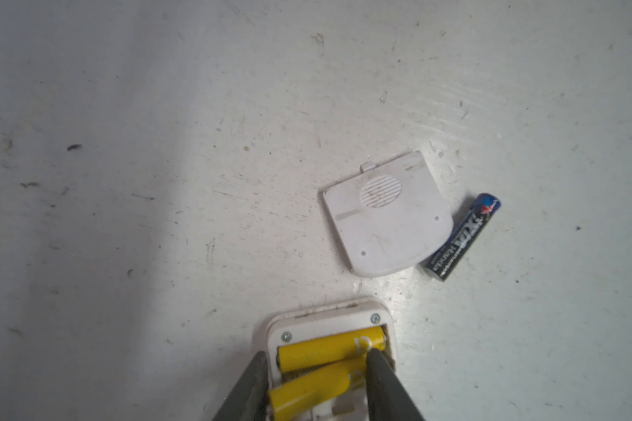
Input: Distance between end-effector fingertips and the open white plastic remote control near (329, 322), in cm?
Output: 1.7 cm
